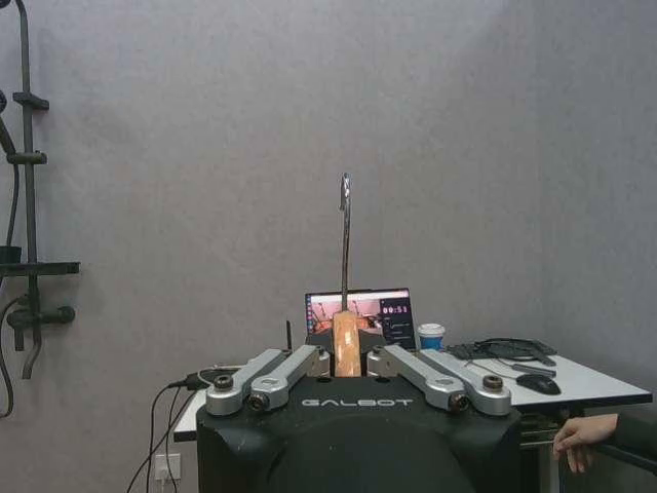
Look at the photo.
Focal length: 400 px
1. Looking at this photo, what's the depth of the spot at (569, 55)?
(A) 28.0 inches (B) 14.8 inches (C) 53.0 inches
C
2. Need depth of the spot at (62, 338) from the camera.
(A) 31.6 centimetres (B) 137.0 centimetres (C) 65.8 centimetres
B
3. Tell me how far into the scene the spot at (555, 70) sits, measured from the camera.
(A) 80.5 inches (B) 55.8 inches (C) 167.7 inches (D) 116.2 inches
B
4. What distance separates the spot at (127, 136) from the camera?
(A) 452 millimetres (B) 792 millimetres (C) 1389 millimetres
C
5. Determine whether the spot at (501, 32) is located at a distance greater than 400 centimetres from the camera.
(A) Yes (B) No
B
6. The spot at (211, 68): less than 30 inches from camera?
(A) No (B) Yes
A
